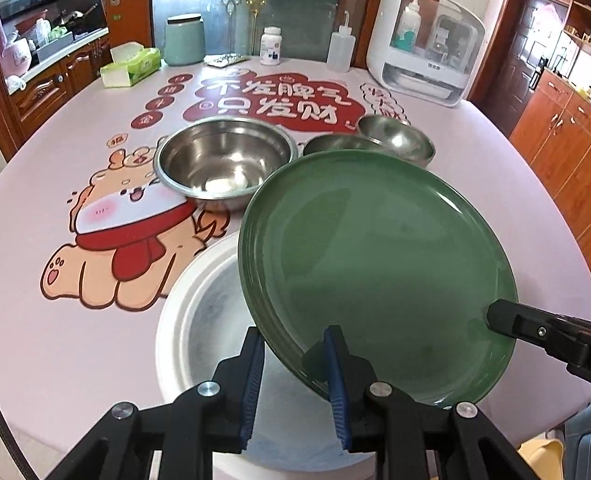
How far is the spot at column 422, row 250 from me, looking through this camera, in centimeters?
Looks like 16.7 cm.

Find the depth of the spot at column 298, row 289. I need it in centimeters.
14.0 cm, roughly.

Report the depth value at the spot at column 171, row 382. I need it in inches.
6.6 in from the camera.

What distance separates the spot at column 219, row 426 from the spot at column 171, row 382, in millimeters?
roughly 131 mm

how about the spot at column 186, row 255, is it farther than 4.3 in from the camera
Yes.

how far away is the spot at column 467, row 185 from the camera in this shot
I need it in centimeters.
The depth is 40.3 cm.

